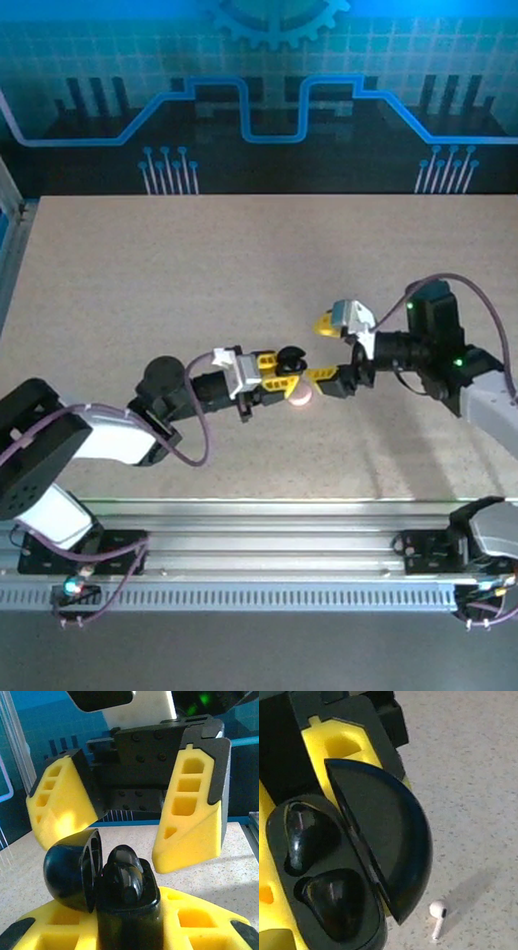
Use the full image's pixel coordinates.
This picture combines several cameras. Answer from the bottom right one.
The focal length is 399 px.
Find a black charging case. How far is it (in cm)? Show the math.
Location: (331, 898)
Edges: (293, 913), (413, 794)
Size in pixels = sqrt((413 - 293)^2 + (913 - 794)^2) = 169 px
Physical size ≈ 4.1 cm
Depth = focal length * physical size / size in pixels = 399 * 4.1 / 169 = 9.7 cm
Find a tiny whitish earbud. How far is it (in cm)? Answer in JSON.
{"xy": [440, 915], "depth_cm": 31.7}
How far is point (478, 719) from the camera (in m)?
0.549
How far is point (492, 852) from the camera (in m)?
0.381
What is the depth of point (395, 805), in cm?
9.6
